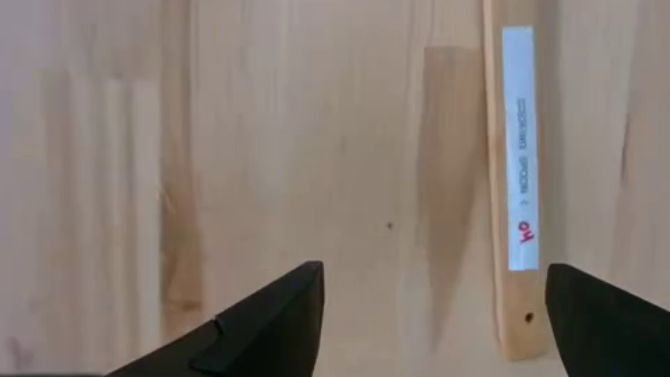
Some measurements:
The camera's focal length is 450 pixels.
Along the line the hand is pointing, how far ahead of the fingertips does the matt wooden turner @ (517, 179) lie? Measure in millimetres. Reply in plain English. Approx. 70 millimetres.
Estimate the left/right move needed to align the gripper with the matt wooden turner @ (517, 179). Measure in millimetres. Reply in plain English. Around 36 millimetres to the right.
